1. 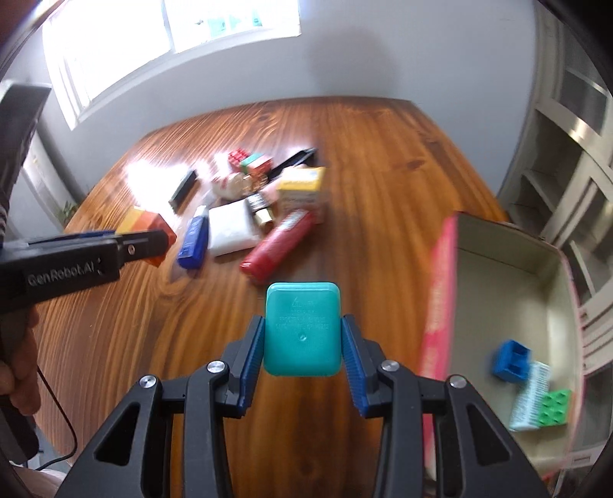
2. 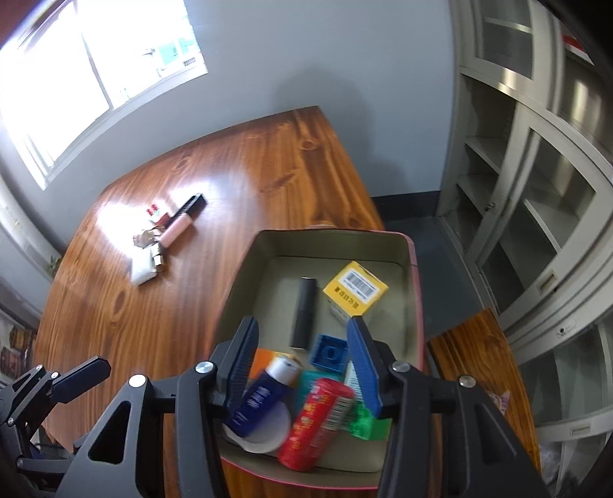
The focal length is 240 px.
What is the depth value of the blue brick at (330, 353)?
0.212 m.

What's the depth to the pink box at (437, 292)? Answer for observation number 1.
0.184 m.

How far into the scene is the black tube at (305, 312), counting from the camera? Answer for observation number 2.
0.244 m.

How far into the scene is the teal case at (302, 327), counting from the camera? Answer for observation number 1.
0.110 m.

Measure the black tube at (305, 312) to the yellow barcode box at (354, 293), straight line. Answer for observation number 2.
0.063 m.

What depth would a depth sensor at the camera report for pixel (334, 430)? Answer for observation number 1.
0.149 m.

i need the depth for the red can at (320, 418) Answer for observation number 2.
0.156 m.

